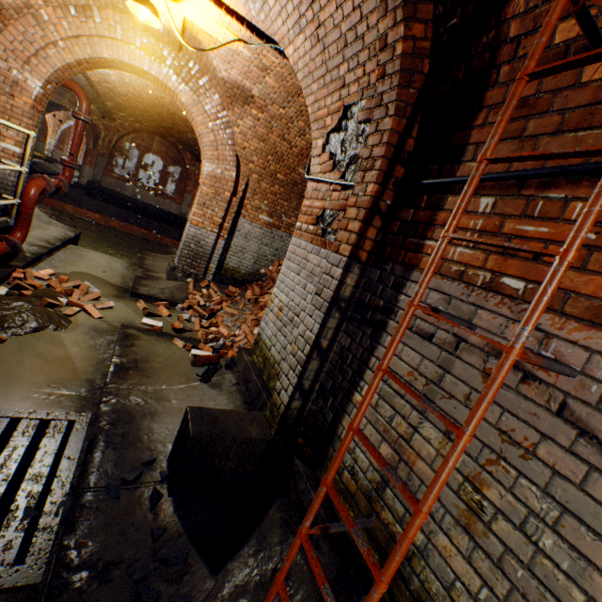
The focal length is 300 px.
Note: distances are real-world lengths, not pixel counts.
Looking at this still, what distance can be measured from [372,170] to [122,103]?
50.4 feet

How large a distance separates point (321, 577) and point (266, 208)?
759cm

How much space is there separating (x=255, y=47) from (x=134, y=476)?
19.0 feet

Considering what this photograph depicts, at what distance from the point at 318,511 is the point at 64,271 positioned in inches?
254

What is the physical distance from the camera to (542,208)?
1354mm

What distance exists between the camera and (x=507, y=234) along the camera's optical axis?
1.47 metres

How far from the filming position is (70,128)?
91.2ft

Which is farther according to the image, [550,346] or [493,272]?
[493,272]

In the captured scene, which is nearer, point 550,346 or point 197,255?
point 550,346

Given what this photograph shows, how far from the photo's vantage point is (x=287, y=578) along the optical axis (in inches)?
69.6

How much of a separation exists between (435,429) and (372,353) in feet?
2.06

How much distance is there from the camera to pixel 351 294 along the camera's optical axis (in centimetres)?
232

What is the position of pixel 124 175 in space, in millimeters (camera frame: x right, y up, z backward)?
(-10904, 7764, -18609)

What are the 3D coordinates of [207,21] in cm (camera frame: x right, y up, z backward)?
(-140, 418, -450)

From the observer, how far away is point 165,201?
65.4ft

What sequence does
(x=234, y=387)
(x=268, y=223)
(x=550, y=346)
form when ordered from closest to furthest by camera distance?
1. (x=550, y=346)
2. (x=234, y=387)
3. (x=268, y=223)

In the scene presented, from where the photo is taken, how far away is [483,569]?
1.24 m

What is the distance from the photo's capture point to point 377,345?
2041mm

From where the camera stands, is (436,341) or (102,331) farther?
(102,331)

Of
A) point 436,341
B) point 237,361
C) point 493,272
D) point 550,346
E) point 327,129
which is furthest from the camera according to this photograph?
point 237,361

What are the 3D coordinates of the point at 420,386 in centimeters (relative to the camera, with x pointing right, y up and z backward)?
(67, -48, -169)

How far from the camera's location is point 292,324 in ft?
10.3

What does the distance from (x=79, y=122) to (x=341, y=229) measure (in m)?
7.19
